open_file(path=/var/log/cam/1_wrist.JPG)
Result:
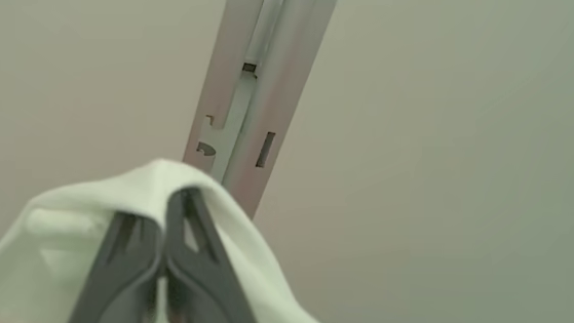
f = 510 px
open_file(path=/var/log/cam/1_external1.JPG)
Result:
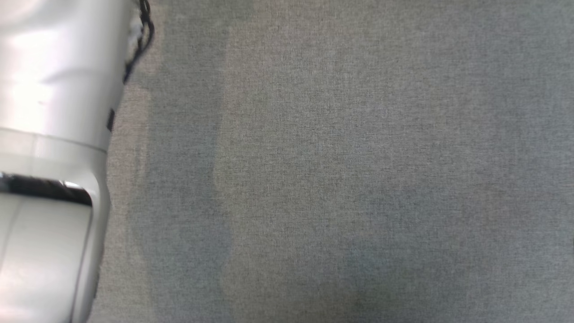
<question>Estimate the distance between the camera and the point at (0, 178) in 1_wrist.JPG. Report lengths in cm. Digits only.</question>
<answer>35.8</answer>
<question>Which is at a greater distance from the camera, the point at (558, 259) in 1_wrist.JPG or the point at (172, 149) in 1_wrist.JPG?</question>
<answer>point at (558, 259) in 1_wrist.JPG</answer>
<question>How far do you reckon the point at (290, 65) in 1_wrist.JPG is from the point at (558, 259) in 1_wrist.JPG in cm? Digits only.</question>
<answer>40.9</answer>
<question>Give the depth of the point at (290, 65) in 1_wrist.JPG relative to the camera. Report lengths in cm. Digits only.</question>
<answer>41.2</answer>
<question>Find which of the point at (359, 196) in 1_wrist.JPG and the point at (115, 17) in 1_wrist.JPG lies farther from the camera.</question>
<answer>point at (359, 196) in 1_wrist.JPG</answer>
